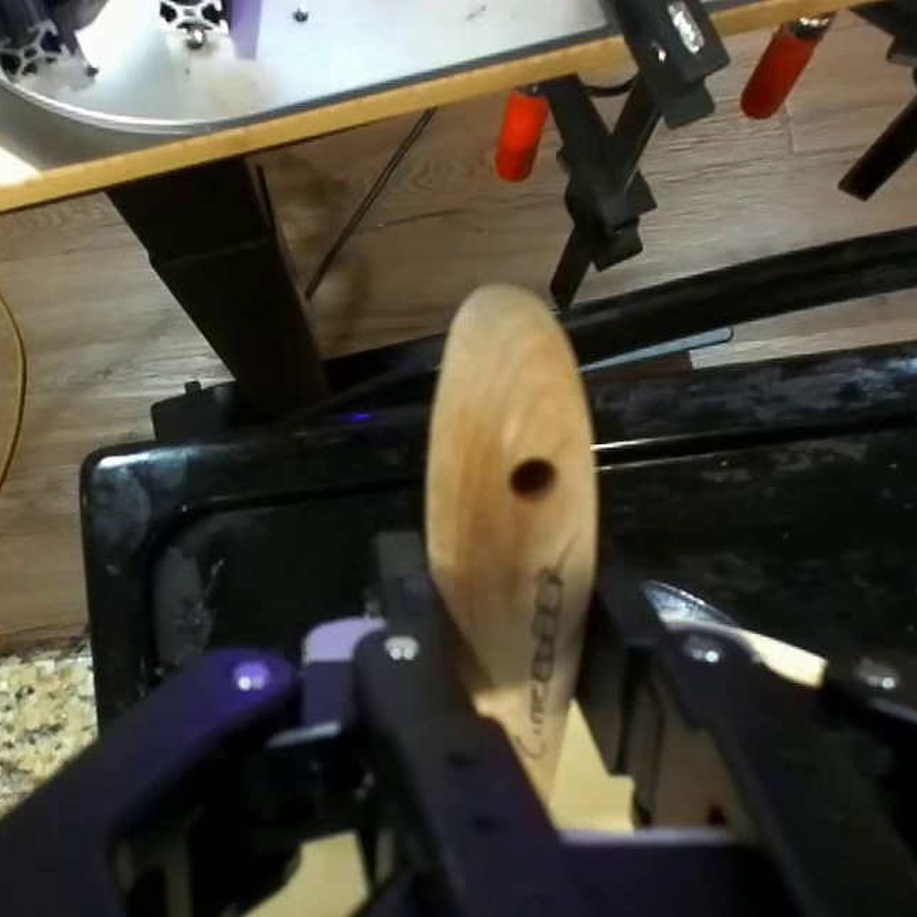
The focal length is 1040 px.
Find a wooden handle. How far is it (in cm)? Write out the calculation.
Location: (511, 464)
Endpoints: (426, 534), (595, 541)
Span in the image = √((595 − 426)² + (541 − 534)²) = 169 px
Actual span ≈ 2.3 cm
Depth = focal length × actual span / span in the image = 1040 × 2.3 / 169 = 14.2 cm
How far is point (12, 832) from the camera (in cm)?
9.4
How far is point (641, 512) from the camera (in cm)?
33.8
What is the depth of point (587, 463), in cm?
13.9
